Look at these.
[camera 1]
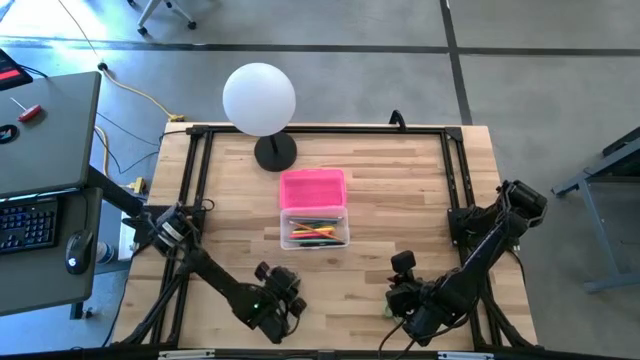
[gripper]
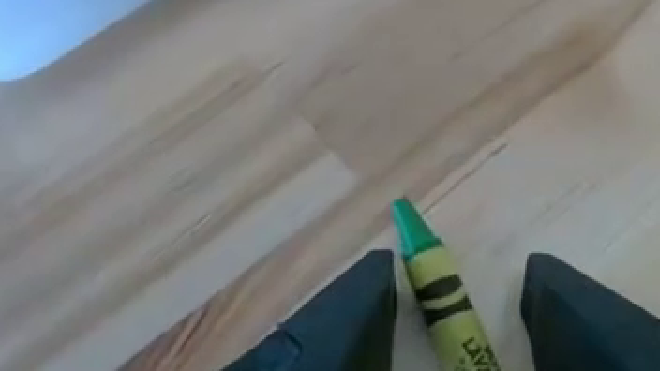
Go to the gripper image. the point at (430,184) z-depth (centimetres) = 10.5
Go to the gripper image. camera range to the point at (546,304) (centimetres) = 8.8
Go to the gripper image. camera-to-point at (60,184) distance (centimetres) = 11.2
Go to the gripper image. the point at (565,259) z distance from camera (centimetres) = 9.8
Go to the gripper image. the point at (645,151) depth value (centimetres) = 10.3
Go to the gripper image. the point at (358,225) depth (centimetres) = 10.4
